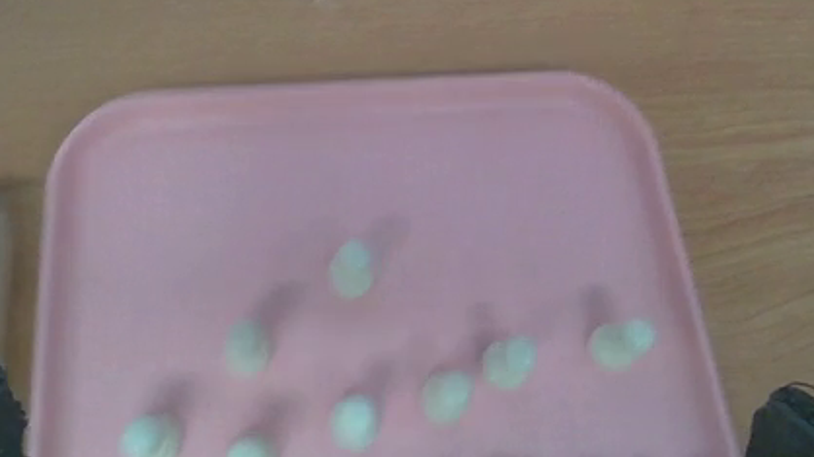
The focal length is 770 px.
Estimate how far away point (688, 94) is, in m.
0.314
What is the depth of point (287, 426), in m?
0.246
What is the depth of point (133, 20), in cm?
30.7
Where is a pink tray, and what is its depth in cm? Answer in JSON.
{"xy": [509, 203], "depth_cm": 28.4}
